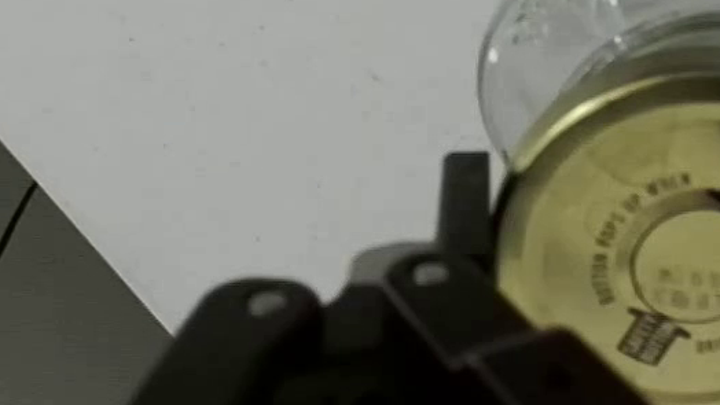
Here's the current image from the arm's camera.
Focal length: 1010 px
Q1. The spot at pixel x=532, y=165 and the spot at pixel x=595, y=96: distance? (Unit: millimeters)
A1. 15 millimeters

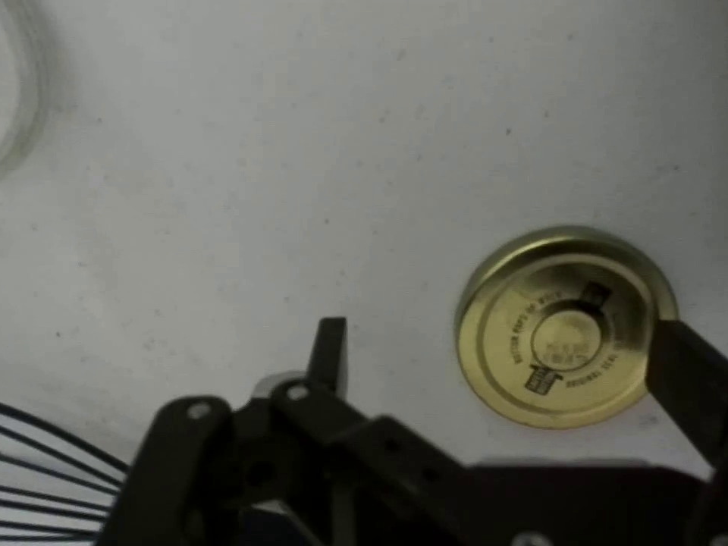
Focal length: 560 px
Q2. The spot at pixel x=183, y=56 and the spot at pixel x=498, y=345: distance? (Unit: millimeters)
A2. 123 millimeters

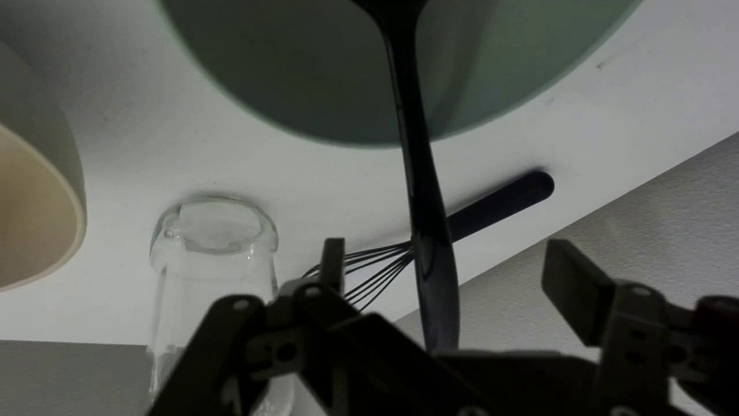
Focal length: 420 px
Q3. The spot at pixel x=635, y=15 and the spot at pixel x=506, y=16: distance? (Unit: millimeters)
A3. 108 millimeters

